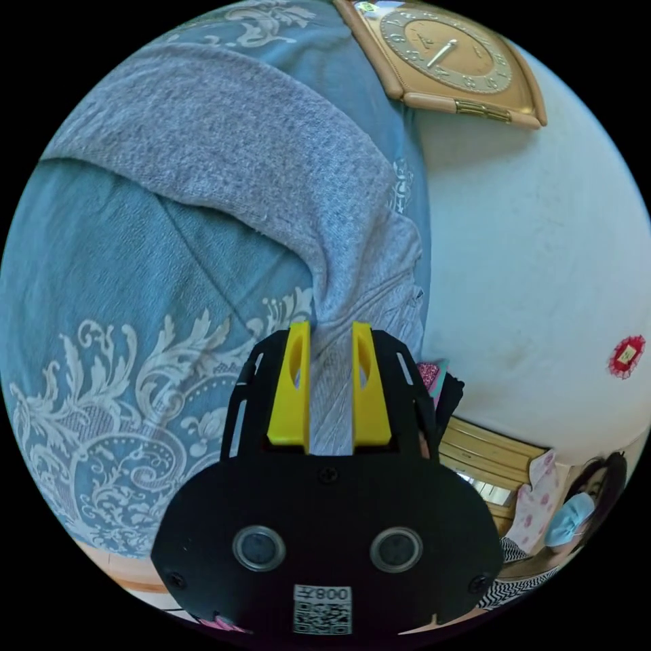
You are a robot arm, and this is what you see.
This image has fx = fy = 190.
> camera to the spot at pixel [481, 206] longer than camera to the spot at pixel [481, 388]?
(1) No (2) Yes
1
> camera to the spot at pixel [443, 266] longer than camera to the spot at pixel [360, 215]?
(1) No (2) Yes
2
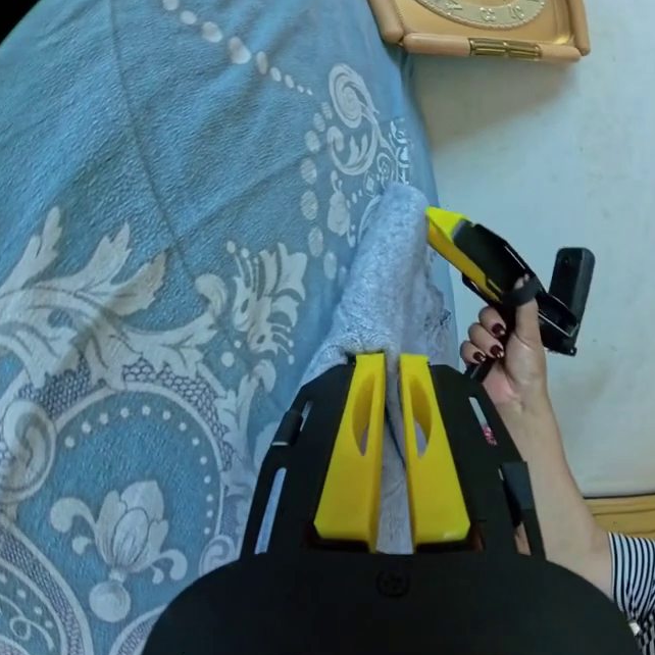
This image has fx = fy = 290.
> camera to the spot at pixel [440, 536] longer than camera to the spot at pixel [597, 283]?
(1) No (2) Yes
1
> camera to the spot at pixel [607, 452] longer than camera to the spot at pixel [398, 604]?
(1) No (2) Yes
2
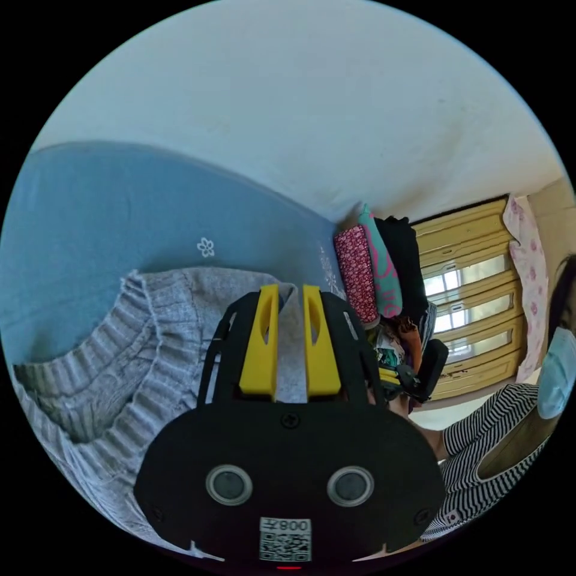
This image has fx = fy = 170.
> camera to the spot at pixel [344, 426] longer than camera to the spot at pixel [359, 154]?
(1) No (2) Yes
1
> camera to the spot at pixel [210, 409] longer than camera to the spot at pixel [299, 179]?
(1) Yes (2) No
2
